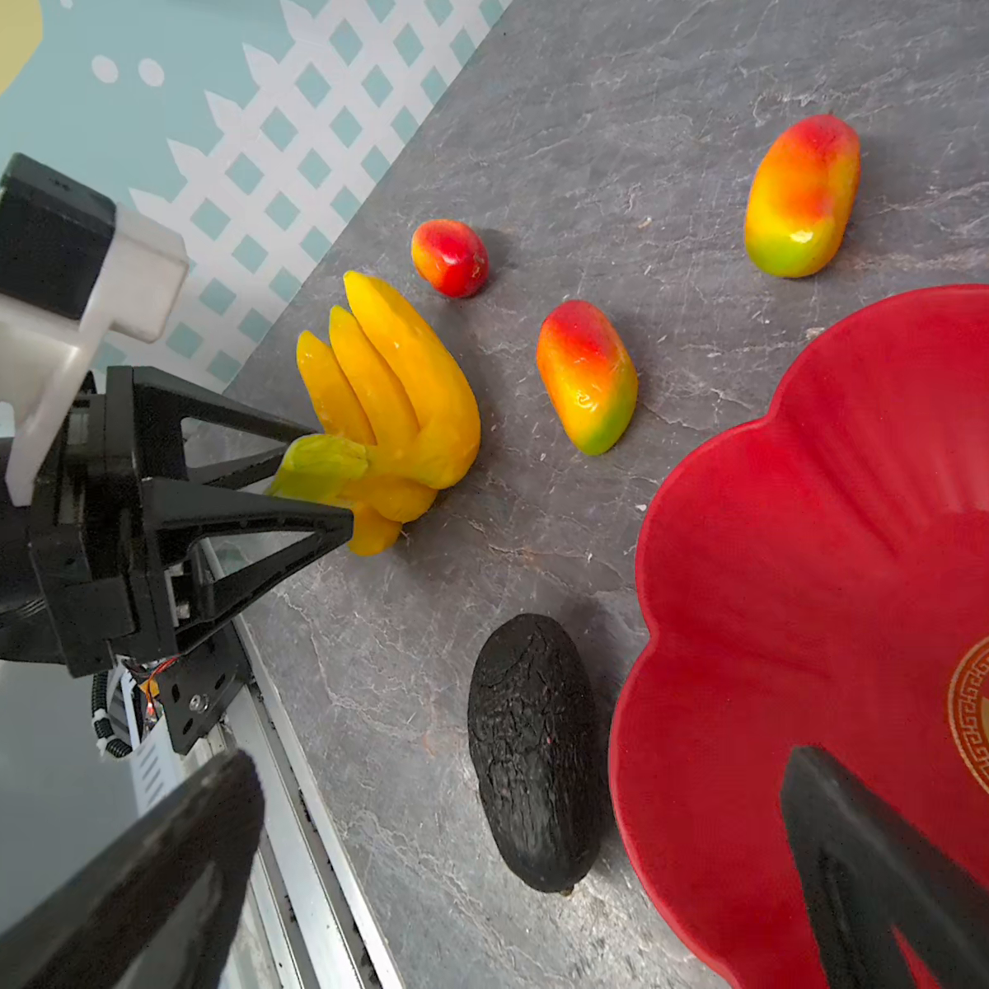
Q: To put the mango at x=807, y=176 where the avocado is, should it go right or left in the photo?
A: left
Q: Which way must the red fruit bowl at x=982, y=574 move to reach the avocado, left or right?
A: left
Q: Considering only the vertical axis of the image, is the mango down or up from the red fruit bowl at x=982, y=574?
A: up
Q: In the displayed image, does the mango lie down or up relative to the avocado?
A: up
